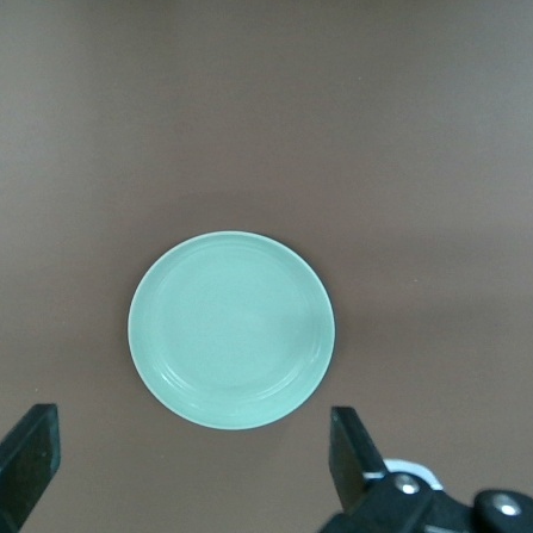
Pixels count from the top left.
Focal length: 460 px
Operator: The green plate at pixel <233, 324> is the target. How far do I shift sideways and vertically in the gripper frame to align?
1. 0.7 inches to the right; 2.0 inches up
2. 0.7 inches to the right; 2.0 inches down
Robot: 2
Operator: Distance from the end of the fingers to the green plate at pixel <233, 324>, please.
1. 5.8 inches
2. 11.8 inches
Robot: 2
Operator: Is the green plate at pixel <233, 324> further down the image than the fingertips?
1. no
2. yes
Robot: 1
